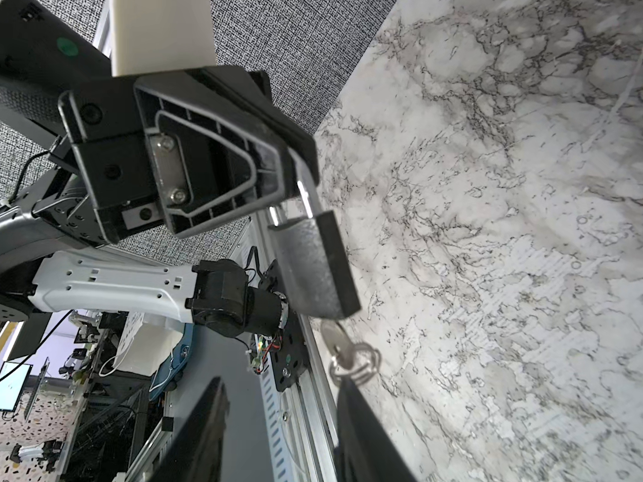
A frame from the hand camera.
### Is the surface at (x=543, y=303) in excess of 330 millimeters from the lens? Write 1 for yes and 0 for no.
0

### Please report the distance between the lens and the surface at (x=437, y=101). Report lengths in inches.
Roughly 15.2 inches from the viewpoint.

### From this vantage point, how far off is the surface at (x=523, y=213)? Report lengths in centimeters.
Somewhere near 27.6 centimeters.

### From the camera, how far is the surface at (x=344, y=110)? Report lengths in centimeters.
54.8 centimeters from the camera.

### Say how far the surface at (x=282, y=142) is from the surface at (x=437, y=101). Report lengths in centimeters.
Roughly 35.9 centimeters.

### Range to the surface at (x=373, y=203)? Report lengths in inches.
Maybe 16.6 inches.

